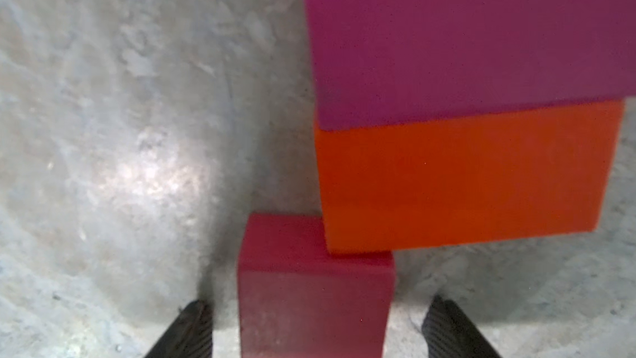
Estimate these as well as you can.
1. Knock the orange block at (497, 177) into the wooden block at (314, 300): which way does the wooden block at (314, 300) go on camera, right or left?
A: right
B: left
B: left
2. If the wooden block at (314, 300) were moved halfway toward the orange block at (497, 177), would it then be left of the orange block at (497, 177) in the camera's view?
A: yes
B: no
A: yes
